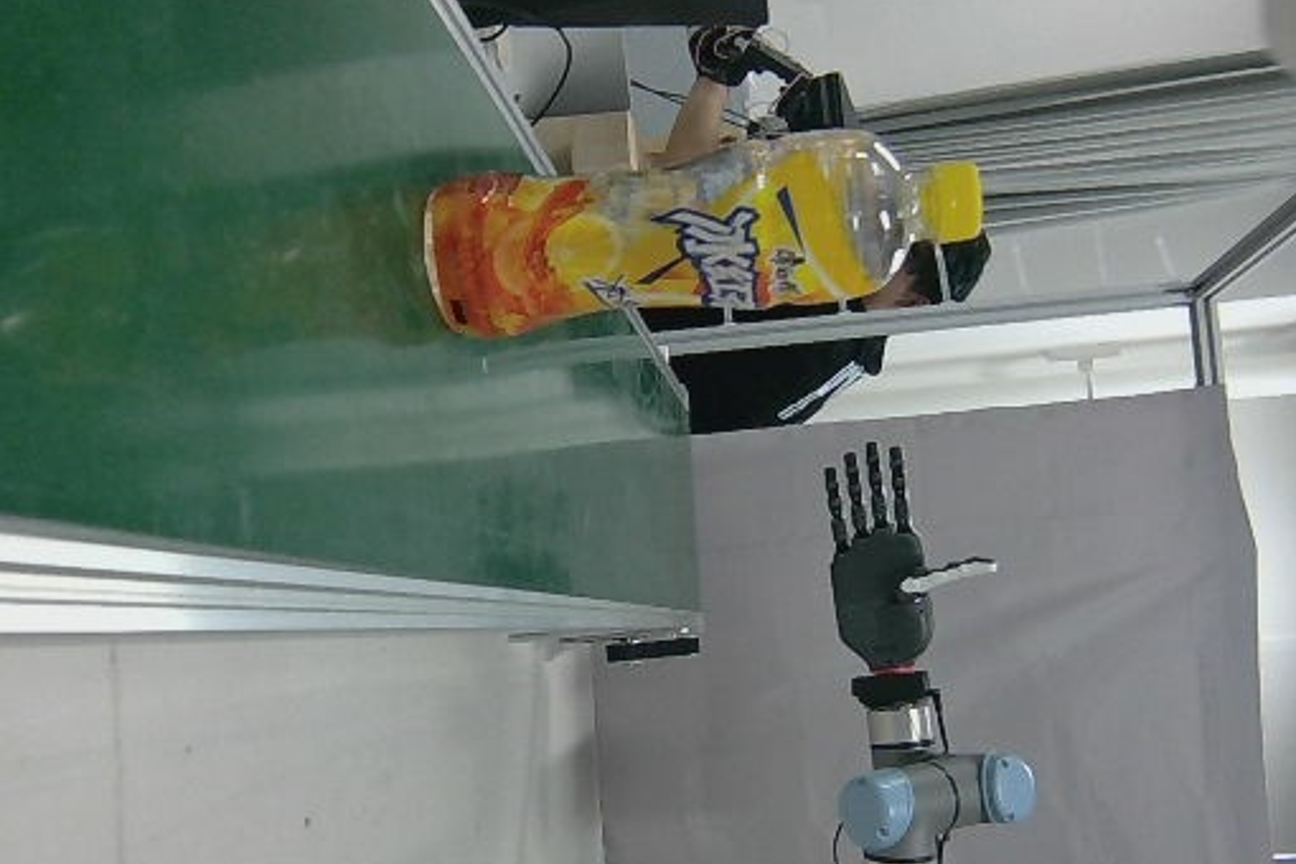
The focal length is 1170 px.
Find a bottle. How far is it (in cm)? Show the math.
Position in the image: (799, 217)
Endpoints: (695, 162), (713, 305)
Span in pixels = √((713 - 695)² + (305 - 162)²) = 144 px
True span ≈ 5.6 cm
Depth = focal length × true span / span in pixels = 1170 × 5.6 / 144 = 45.5 cm
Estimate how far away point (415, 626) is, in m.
0.420
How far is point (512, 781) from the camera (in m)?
1.253
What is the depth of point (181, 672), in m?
0.640
